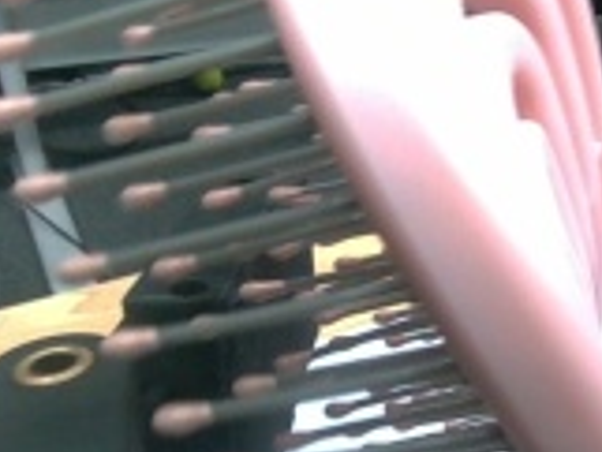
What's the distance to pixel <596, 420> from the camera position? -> 60 millimetres.
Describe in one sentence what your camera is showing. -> A close-up of a pink hairbrush with dark, pink-tipped bristles fills much of the view, with a blurry background of dark items, a yellowish surface and a metal-ringed hole.
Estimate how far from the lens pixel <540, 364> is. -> 59 millimetres.
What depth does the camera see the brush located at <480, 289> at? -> 58 millimetres.
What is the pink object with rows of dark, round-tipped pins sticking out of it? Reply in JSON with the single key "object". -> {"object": "hairbrush"}
